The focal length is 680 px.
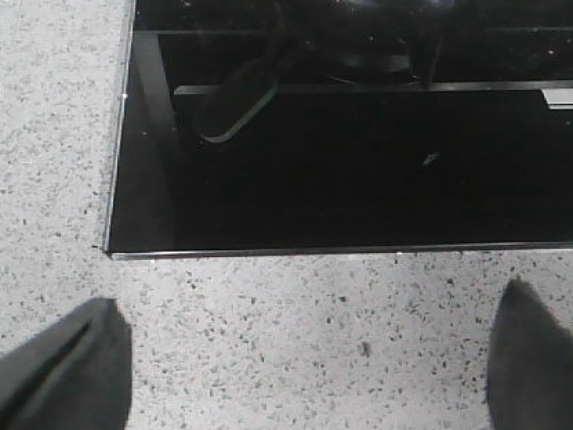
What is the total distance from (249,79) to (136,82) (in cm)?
5.6

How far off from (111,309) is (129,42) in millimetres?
275

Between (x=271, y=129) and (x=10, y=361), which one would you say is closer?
(x=10, y=361)

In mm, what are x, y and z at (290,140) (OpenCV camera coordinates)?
(2, -36, 324)

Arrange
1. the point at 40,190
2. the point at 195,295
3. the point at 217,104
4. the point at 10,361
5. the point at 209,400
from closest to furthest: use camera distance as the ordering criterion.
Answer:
the point at 10,361
the point at 209,400
the point at 195,295
the point at 40,190
the point at 217,104

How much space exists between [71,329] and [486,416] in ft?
0.67

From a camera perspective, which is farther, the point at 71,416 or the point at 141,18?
the point at 141,18

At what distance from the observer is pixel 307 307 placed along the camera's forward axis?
0.933ft

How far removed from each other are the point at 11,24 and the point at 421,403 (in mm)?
280

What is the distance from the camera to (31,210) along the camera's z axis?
309 mm

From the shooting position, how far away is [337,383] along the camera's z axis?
269 mm

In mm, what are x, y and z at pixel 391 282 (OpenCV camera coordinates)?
(45, 29, 290)

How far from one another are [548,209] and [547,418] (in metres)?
0.23

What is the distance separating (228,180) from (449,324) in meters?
0.12

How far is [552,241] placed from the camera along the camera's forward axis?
0.972 feet

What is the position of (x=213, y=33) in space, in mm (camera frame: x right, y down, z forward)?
(-38, -95, 358)

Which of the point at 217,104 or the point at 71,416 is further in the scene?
the point at 217,104

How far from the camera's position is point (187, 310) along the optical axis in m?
0.28

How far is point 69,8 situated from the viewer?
370 mm

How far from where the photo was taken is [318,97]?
0.34m

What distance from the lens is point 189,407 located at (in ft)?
0.87

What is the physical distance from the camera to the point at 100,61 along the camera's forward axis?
13.86 inches

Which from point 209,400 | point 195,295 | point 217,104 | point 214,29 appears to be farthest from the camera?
point 214,29
